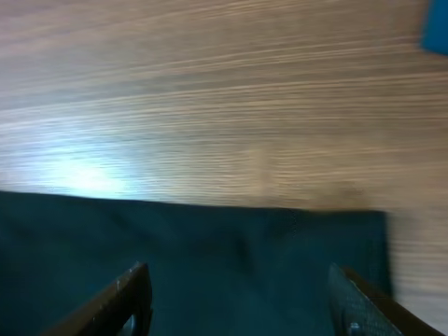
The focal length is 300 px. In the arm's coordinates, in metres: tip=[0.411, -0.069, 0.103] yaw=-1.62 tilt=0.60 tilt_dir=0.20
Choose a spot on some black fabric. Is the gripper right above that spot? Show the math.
Black fabric: pixel (45, 246)
Spot straight below the gripper: (274, 242)
Offset right in the image: about -0.185 m
Offset up in the image: about -0.009 m
Image right, in the arm's axes = (cos(yaw), sin(yaw)) = (cos(-1.62), sin(-1.62)) = (-0.049, -0.999)
Image up, in the arm's axes = (-sin(yaw), cos(yaw)) = (0.999, -0.049)
Move = offset right * image right + offset up * image up = -0.185 * (-0.049, -0.999) + (-0.009) * (0.999, -0.049) = (0.000, 0.185) m
New position = tip + move = (0.411, -0.069) + (0.000, 0.185) = (0.411, 0.116) m
Length of the move = sqrt(0.000^2 + 0.185^2) = 0.185 m
Lined up (within 0.02 m)? 0.185 >= 0.02, so no
